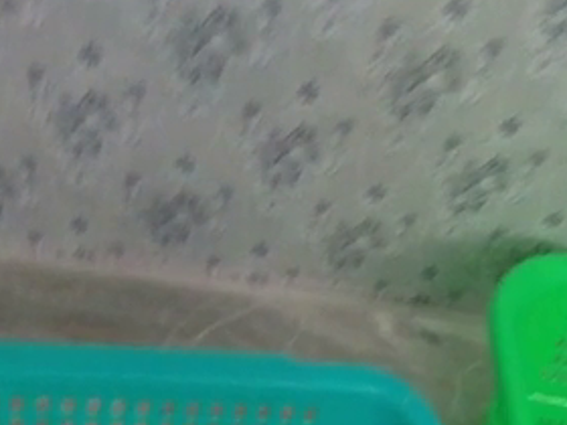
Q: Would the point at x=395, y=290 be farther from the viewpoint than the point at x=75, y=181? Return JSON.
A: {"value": true}
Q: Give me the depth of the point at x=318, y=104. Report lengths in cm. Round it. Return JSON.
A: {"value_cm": 43}
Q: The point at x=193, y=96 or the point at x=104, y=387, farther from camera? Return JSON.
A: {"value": "point at x=193, y=96"}
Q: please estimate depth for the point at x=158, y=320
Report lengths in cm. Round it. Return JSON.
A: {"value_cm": 48}
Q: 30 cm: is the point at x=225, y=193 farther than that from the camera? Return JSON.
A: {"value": true}
